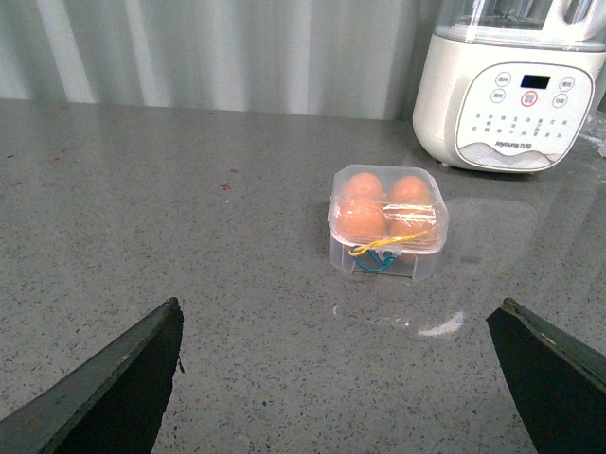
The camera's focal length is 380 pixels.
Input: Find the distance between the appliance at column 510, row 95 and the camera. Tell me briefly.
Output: Roughly 44.9 cm from the viewpoint.
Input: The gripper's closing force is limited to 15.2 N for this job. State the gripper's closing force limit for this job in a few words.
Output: 15.2 N
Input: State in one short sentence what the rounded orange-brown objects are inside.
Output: They are inside a clear plastic container.
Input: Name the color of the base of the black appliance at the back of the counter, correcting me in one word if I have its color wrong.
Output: White
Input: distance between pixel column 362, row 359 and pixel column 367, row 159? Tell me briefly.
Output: Best guess: 36.7 cm.
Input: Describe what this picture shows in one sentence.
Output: A clear plastic container holding orange-brown, egg-like objects sits on a speckled dark gray countertop, with a white appliance with a control panel behind it and two dark gripper fingers at the lower edges.
